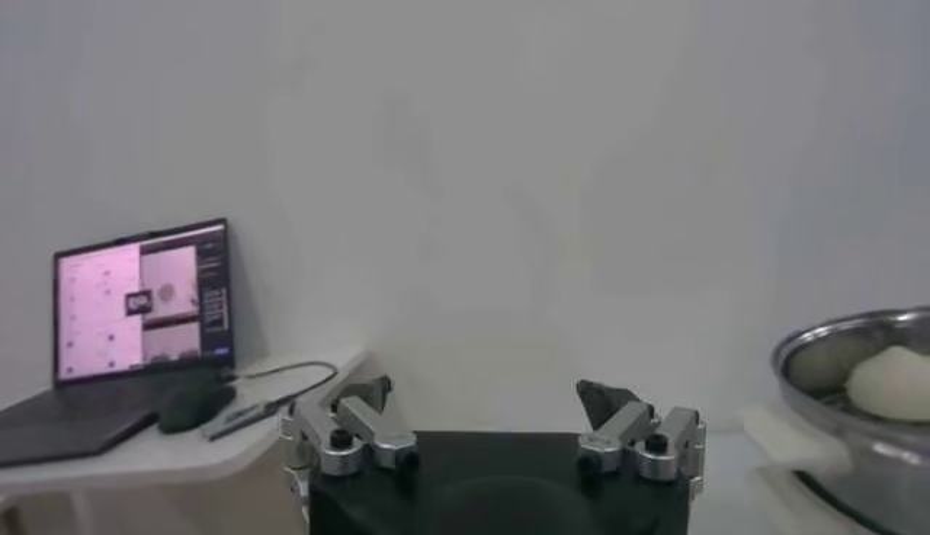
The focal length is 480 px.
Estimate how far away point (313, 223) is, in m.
0.801
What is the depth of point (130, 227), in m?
0.878
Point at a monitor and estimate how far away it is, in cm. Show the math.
Location: (143, 314)
Edge pixels: (134, 237), (147, 366)
Size in pixels = √((147 − 134)² + (366 − 237)²) = 130 px
Real size ≈ 23.2 cm
Distance = focal length × real size / size in pixels = 480 × 23.2 / 130 = 85.7 cm
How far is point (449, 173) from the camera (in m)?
0.747
